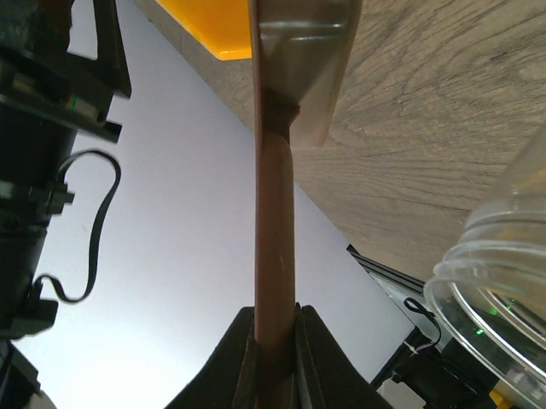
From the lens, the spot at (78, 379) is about 549 millimetres away.
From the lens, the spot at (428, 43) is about 171 millimetres away.
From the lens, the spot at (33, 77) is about 141 millimetres away.
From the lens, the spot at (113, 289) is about 553 millimetres away.
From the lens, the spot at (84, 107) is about 166 millimetres away.
